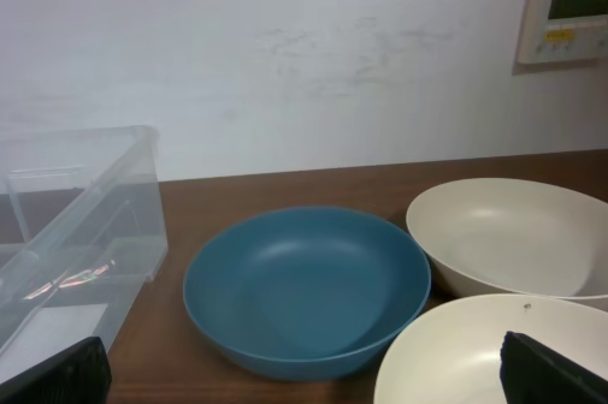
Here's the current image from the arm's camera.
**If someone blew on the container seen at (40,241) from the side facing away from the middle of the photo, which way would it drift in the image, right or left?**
Right

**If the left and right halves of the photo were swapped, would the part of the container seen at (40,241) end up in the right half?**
Yes

